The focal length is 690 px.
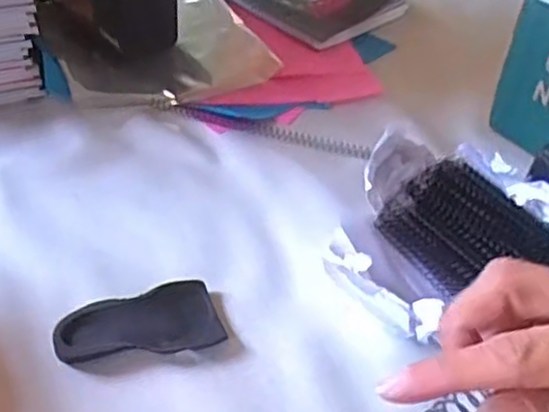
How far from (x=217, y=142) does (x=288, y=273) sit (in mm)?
172

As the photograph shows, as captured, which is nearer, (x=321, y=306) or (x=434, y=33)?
(x=321, y=306)

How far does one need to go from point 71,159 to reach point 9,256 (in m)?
0.125

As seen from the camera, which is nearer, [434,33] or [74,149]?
[74,149]

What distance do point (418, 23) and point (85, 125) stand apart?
42.0cm

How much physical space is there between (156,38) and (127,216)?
0.267 m

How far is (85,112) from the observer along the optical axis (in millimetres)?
675

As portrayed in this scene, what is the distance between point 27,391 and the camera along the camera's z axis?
1.500ft

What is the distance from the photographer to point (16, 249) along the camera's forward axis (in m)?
0.547

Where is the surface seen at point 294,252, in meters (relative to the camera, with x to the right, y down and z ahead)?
(0.015, 0.038, 0.572)

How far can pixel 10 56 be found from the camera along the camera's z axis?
66.8 cm

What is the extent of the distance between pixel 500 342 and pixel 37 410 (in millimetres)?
335

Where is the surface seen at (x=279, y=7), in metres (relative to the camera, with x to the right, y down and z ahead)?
(0.005, -0.240, 0.840)

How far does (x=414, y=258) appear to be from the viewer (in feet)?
1.867

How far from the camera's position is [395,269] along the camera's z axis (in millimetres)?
558

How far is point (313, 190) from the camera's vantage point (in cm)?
61.9

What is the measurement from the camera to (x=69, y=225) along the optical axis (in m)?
0.575

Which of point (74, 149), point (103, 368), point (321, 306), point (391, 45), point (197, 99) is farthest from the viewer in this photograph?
point (391, 45)

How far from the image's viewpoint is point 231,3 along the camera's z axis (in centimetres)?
84.2

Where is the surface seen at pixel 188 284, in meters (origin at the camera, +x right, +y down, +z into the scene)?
(-0.066, 0.060, 0.523)

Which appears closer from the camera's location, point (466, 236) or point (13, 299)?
point (13, 299)

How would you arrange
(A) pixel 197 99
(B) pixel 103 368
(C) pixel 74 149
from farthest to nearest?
(A) pixel 197 99 → (C) pixel 74 149 → (B) pixel 103 368

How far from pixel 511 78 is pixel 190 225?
327mm
